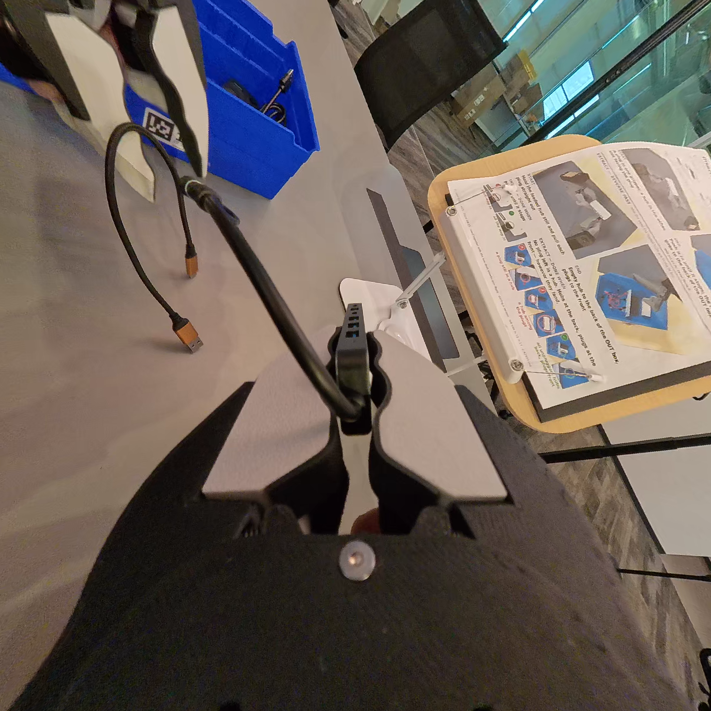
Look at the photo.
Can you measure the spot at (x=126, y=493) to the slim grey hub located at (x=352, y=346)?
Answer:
~221 millimetres
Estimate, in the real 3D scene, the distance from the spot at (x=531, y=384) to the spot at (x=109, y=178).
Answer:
~380 millimetres
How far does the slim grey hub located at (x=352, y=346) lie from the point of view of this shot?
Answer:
~96 millimetres
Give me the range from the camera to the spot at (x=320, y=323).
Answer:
~395 millimetres
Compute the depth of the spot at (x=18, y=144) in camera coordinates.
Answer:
~246 millimetres
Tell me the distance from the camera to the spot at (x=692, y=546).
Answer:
~3227 millimetres
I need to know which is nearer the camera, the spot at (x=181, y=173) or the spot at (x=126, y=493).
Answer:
the spot at (x=126, y=493)
